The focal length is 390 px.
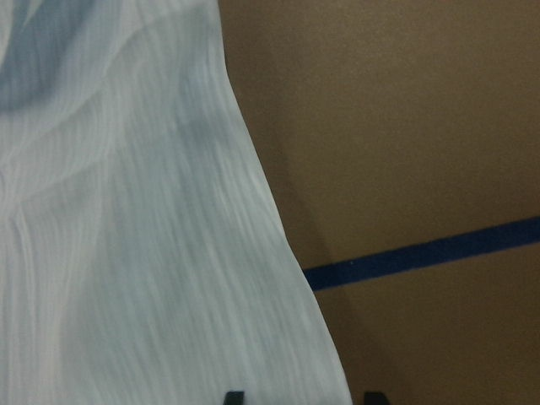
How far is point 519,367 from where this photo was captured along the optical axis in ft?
0.50

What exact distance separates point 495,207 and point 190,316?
0.440 ft

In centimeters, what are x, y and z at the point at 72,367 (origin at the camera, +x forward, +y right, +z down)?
(17.3, -8.8, 7.4)

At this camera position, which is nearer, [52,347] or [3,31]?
[52,347]

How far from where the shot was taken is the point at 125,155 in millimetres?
176

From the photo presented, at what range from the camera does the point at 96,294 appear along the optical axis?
0.17 metres

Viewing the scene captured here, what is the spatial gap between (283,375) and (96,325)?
0.278 feet

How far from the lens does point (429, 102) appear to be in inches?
6.51

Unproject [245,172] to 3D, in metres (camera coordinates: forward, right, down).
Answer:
(0.169, -0.011, -0.012)

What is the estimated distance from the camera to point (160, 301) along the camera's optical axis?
0.552 ft

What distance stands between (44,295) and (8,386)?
4.6 centimetres

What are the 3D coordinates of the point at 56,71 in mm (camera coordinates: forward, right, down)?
(193, -106, -64)

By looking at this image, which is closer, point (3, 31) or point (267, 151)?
point (267, 151)

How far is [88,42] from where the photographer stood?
0.618 feet

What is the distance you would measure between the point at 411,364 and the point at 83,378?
0.14m

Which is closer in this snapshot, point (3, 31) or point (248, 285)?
point (248, 285)

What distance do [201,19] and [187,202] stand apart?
0.266 feet

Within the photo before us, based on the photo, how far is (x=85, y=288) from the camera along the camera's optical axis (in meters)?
0.17

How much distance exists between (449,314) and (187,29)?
0.16 metres

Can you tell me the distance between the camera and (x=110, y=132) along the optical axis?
0.588 ft

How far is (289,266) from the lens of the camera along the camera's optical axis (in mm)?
164
